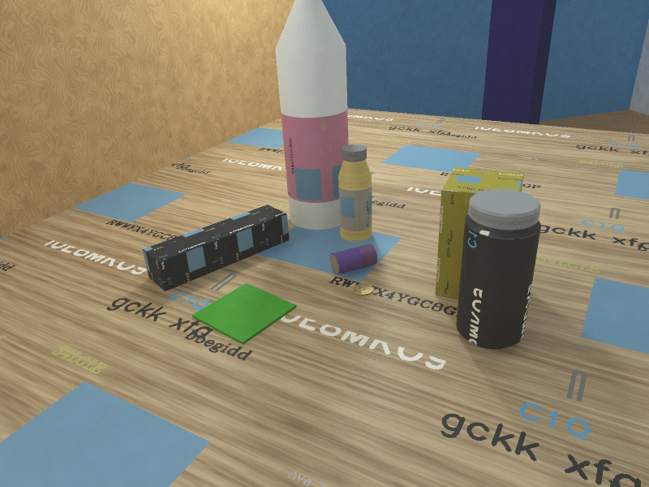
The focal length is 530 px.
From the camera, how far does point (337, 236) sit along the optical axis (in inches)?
27.82

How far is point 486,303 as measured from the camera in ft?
1.514

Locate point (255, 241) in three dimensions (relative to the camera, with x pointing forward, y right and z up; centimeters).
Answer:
(66.6, -8.7, 0.3)

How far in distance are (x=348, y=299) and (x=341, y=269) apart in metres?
0.046

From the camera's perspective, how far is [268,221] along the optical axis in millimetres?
669

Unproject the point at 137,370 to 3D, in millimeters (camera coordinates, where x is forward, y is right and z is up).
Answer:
(485, -172, -117)

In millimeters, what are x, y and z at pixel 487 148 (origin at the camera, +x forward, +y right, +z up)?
(1002, 310, 179)

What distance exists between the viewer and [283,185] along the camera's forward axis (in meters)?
0.883

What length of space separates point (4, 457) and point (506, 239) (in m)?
0.427

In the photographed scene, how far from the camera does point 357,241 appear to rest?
0.691 meters

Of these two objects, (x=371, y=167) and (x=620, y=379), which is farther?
(x=371, y=167)

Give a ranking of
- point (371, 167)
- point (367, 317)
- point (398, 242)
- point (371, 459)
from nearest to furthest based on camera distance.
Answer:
point (371, 459)
point (367, 317)
point (398, 242)
point (371, 167)

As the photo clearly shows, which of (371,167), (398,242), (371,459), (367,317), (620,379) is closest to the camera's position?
(371,459)

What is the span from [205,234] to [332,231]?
0.570 ft

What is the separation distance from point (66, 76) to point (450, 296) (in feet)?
2.119

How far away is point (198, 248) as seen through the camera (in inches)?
24.16

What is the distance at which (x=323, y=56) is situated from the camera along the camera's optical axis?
62.6 centimetres

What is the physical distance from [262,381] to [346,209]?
280 mm

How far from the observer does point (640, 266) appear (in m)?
0.603

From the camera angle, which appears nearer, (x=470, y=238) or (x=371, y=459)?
(x=371, y=459)

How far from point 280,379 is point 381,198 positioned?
41.7 centimetres

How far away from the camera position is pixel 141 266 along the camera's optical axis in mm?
659

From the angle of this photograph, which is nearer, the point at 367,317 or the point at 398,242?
the point at 367,317
